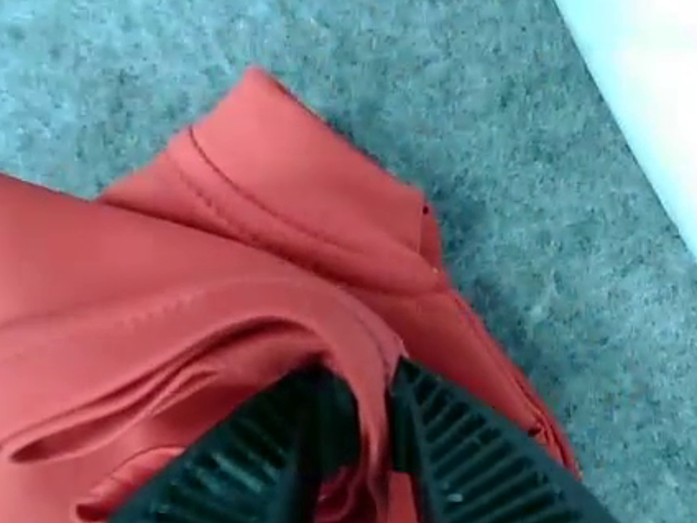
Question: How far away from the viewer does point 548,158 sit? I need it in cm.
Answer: 18.1 centimetres or so.

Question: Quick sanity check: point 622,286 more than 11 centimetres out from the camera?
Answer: yes

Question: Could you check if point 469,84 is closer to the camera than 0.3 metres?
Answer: yes

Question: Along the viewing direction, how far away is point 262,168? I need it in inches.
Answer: I'd estimate 5.6 inches.

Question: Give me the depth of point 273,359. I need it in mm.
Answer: Roughly 130 millimetres from the viewpoint.

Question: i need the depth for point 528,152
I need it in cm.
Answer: Around 18.1 centimetres.

